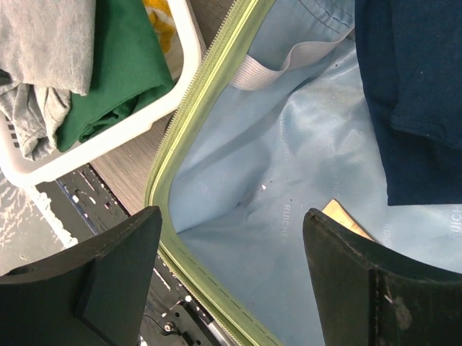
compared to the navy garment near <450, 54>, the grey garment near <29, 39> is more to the left in this shot.
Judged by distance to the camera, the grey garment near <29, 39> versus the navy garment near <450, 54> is farther.
